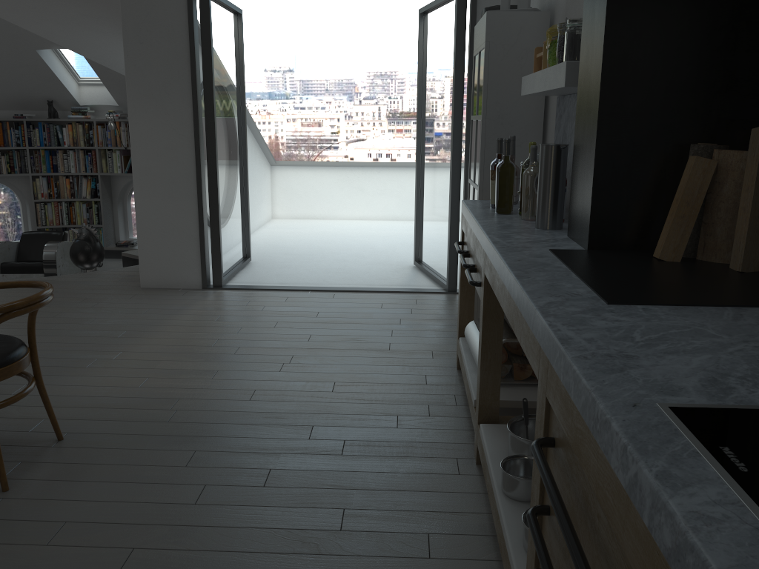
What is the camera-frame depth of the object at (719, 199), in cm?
203.0
